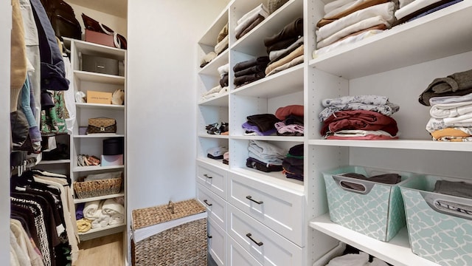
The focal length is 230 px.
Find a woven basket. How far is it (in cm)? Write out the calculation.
Pixel: (97, 188)
Opposite edges: (74, 190), (120, 185)
Size in the image = √((120 − 74)² + (190 − 185)²) = 46 px
Physical size ≈ 39.8 cm
Depth = focal length × physical size ÷ size in the image = 230 × 39.8 ÷ 46 = 199.0 cm
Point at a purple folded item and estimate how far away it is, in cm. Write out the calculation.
Pixel: (257, 129)
Opposite edges: (241, 125), (275, 133)
Size in the image = √((275 − 241)² + (133 − 125)²) = 35 px
Physical size ≈ 21.3 cm
Depth = focal length × physical size ÷ size in the image = 230 × 21.3 ÷ 35 = 140.0 cm
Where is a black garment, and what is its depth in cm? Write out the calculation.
Pixel: (372, 179)
Opposite edges: (342, 182), (400, 178)
Size in the image = √((400 − 342)² + (182 − 178)²) = 58 px
Physical size ≈ 22.8 cm
Depth = focal length × physical size ÷ size in the image = 230 × 22.8 ÷ 58 = 90.4 cm
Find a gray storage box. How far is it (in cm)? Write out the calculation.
Pixel: (99, 64)
Opposite edges: (82, 61), (117, 68)
Size in the image = √((117 − 82)² + (68 − 61)²) = 36 px
Physical size ≈ 31.6 cm
Depth = focal length × physical size ÷ size in the image = 230 × 31.6 ÷ 36 = 201.9 cm
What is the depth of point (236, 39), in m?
1.449
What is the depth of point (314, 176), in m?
0.966
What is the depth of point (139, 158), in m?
1.682
